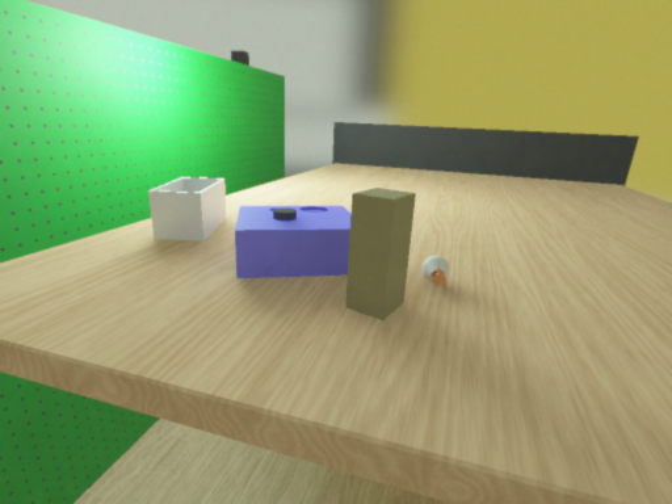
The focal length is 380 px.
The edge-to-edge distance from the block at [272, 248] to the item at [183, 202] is 0.052m.
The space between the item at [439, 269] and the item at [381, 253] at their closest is 0.042m.
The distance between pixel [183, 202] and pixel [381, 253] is 0.308m.
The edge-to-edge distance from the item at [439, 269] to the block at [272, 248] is 0.063m.
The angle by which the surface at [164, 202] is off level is 90 deg.
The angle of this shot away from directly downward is 71 deg.
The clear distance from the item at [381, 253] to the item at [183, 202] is 0.256m.
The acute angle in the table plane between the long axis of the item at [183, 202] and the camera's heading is 2 deg.
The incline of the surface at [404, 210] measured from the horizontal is 90 deg.
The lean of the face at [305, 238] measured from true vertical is 0 deg.
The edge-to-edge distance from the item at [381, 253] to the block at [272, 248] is 0.047m.
